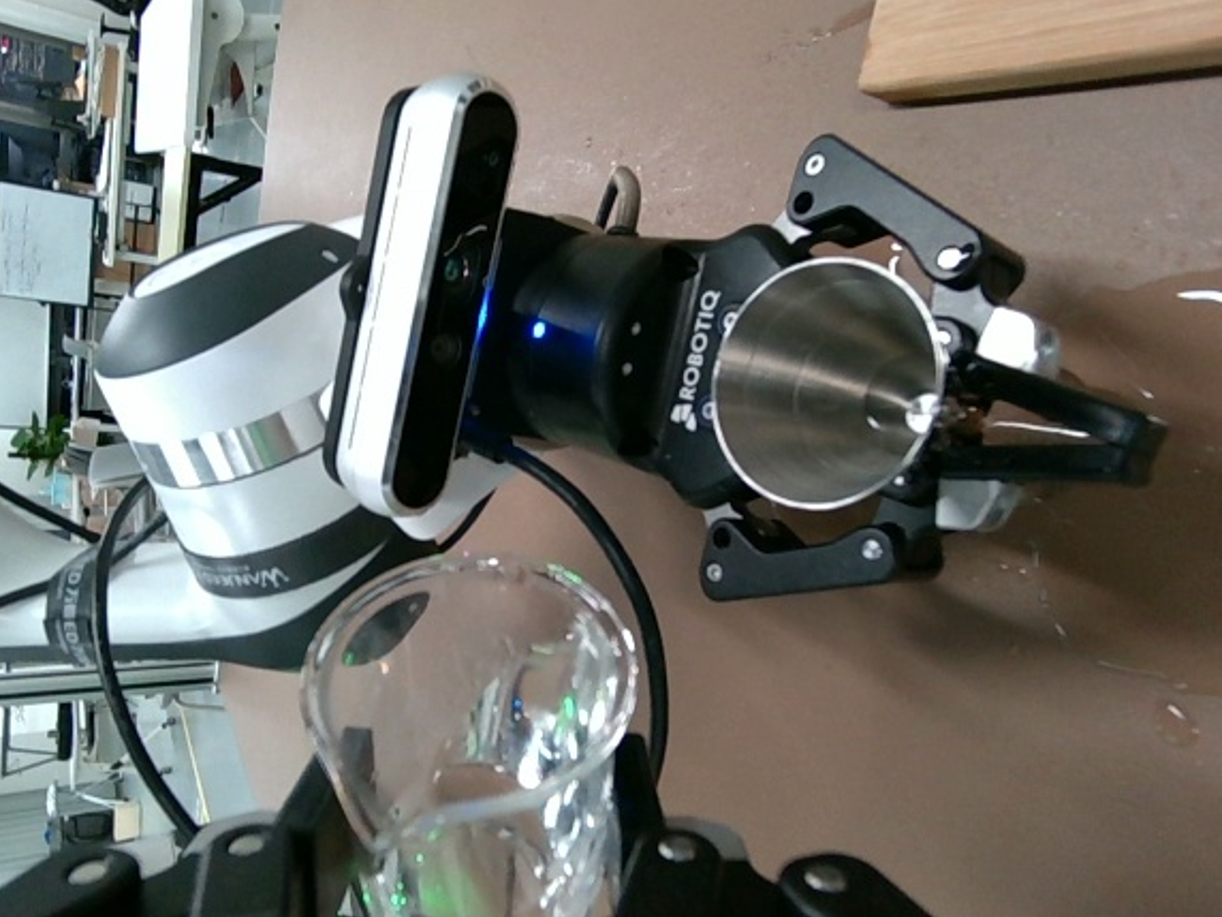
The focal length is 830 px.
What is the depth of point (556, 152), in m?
0.51
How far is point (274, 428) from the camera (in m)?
0.23
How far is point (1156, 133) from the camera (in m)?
0.23
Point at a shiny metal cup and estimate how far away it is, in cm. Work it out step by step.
Pixel: (829, 366)
Opposite edges: (761, 493), (892, 275)
Size in pixels = sqrt((892 - 761)^2 + (493 - 275)^2) = 254 px
Physical size: about 5.2 cm
Depth = focal length * physical size / size in pixels = 830 * 5.2 / 254 = 17.0 cm
